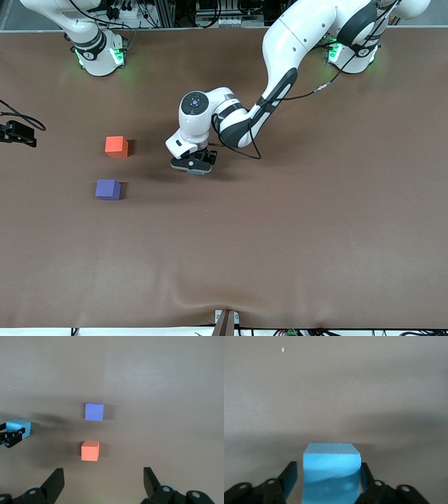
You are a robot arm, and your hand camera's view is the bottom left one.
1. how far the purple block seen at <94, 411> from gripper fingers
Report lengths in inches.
Around 13 inches
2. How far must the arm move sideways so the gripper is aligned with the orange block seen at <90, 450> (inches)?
3 inches to the left
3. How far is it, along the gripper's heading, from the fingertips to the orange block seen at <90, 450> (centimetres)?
Around 35 centimetres
